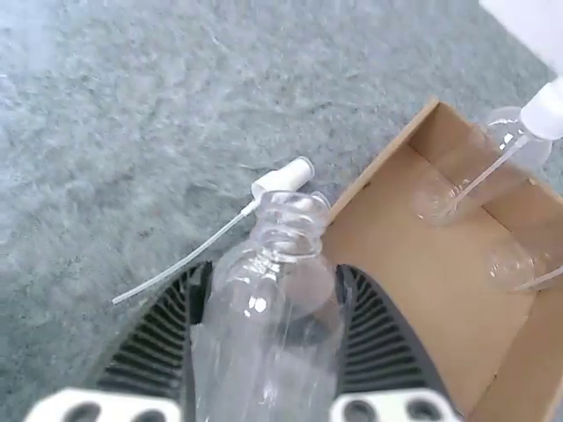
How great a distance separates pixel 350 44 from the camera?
34.0 centimetres

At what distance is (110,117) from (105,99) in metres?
0.015

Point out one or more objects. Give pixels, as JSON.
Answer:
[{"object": "bottle", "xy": [265, 344]}]

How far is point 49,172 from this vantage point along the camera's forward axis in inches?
9.97

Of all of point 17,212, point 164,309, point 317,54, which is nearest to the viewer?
point 164,309

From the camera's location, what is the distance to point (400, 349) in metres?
0.092

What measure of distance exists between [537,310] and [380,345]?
259 millimetres

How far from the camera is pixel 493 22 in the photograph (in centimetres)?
39.8

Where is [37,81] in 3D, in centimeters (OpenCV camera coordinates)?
(-17.6, -9.1, 27.7)

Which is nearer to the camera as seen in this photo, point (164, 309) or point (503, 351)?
point (164, 309)

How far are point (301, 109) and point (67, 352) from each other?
0.224 meters

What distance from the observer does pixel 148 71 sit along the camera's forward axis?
297 millimetres

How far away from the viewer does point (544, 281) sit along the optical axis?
29.5 cm

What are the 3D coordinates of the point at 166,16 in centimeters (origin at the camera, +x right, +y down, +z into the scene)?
(-9.8, -15.7, 31.9)

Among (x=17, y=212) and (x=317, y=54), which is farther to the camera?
(x=317, y=54)

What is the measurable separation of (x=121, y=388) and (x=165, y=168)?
20.7 centimetres

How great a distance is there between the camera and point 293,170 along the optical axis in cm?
27.0

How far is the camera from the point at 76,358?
21.9cm
